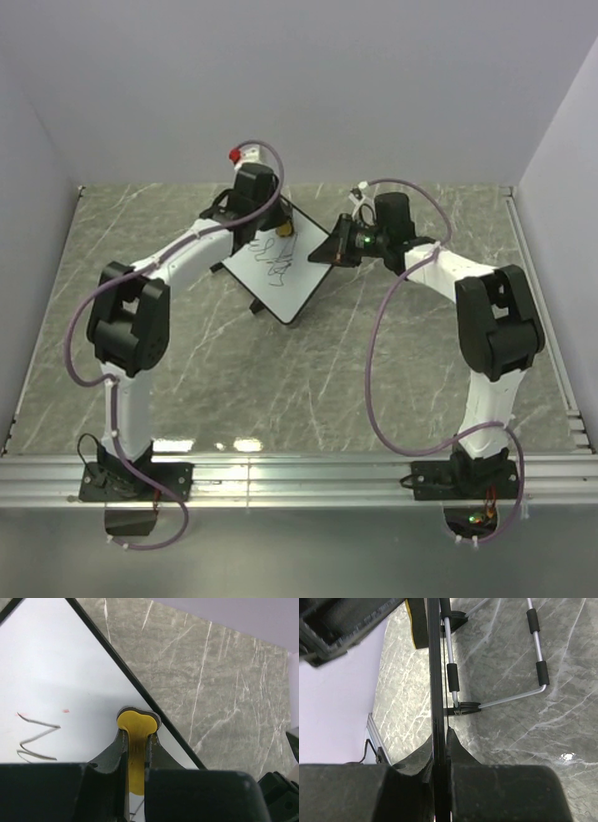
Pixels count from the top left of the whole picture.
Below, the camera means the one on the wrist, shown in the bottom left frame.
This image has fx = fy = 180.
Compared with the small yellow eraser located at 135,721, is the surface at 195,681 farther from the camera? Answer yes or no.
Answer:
yes
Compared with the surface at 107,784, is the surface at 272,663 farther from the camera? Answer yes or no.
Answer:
yes
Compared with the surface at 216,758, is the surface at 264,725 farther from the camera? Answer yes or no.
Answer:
yes
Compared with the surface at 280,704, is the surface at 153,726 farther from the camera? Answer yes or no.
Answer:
no
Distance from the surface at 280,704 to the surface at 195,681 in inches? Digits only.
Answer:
12.5
